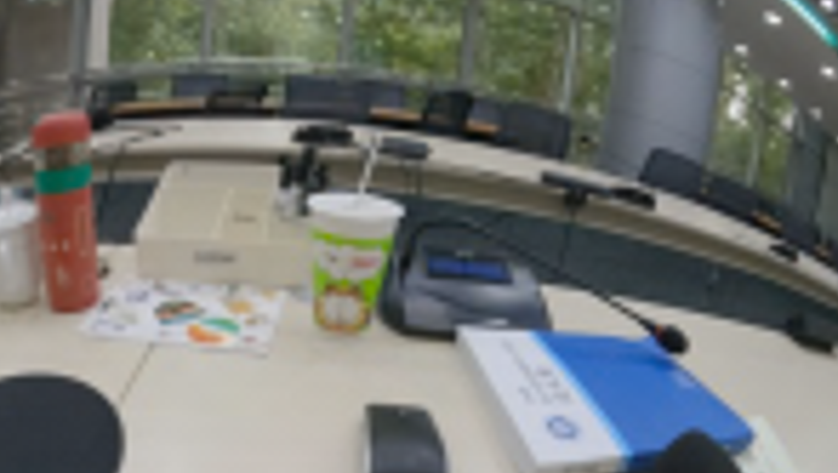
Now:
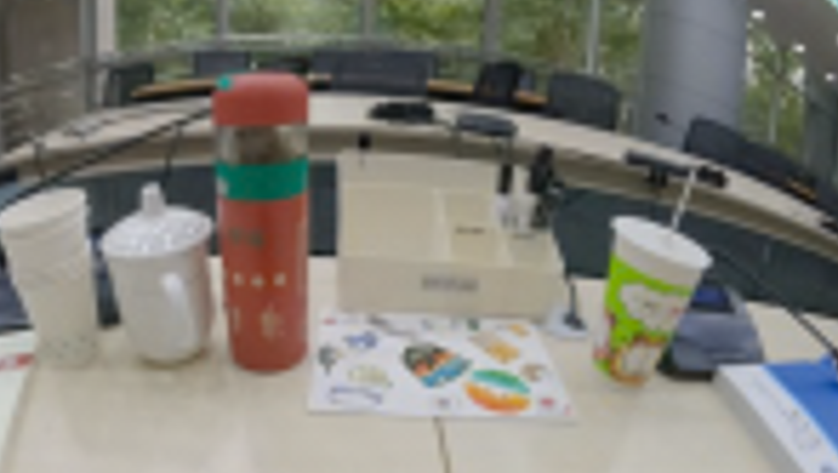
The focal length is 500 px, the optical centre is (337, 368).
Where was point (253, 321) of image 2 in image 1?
[52, 276]
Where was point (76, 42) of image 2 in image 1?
[67, 56]
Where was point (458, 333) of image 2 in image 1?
[216, 294]
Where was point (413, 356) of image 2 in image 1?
[163, 306]
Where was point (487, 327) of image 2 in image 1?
[242, 291]
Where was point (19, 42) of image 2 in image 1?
[17, 51]
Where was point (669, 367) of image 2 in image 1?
[400, 325]
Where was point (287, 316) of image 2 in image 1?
[73, 272]
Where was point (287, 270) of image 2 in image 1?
[70, 240]
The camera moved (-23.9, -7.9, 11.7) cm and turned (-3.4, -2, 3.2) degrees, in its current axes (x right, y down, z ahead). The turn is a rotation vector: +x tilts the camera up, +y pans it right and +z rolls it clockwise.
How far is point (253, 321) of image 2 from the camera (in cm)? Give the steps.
Match in image 1: (52, 276)
Lens distortion: too large to triangulate
Depth ≈ 36.7 cm
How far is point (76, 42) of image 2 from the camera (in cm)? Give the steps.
Match in image 1: (67, 56)
Lens distortion: too large to triangulate
Depth ≈ 353.8 cm
